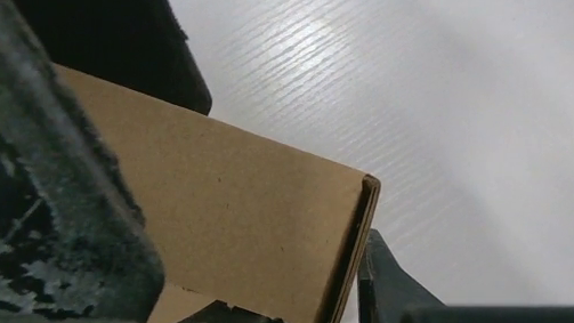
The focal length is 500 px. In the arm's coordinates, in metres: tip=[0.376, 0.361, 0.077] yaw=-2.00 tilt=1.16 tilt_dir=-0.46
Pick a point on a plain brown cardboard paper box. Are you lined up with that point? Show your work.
Plain brown cardboard paper box: pixel (257, 209)
Spot straight below the gripper: (339, 240)
Offset right in the image ≈ -0.016 m
Offset up in the image ≈ -0.005 m (measured parallel to the ground, though from here the point appears above the landing spot)
Image right, in the arm's axes = (cos(yaw), sin(yaw)) = (cos(-2.00), sin(-2.00)) = (-0.416, -0.909)
Image up, in the arm's axes = (-sin(yaw), cos(yaw)) = (0.909, -0.416)
Move = offset right · image right + offset up · image up = -0.016 · (-0.416, -0.909) + (-0.005) · (0.909, -0.416) = (0.002, 0.017) m
Goal = tip + move = (0.376, 0.361) + (0.002, 0.017) = (0.378, 0.378) m
Length of the move = √(0.002² + 0.017²) = 0.017 m
Lined up (within 0.02 m)? 0.017 < 0.02, so yes
